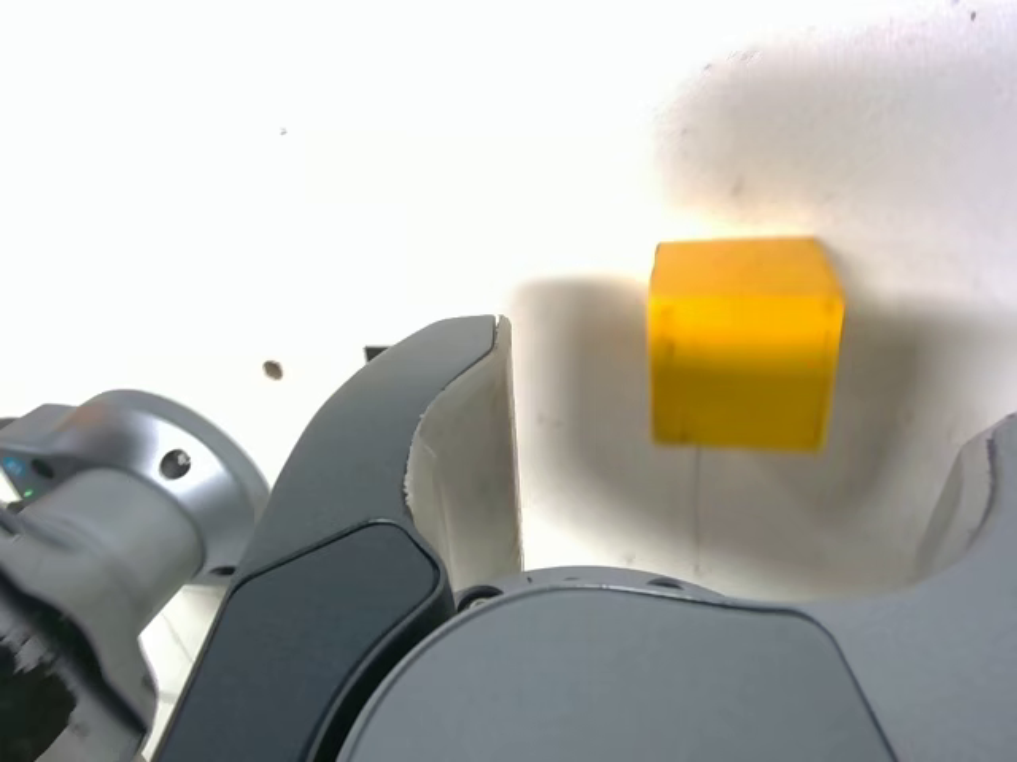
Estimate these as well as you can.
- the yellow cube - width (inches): 1.6
